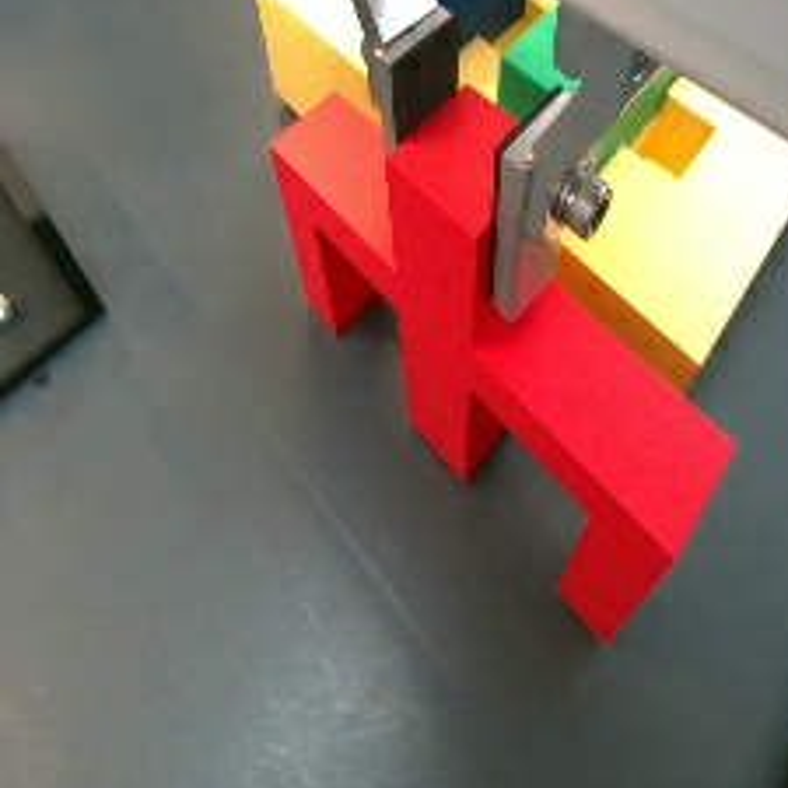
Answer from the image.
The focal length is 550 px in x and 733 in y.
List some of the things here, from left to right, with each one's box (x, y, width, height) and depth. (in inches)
- black metal plate: [0, 151, 102, 245]; 9.3 in
- green block: [497, 7, 81, 112]; 7.1 in

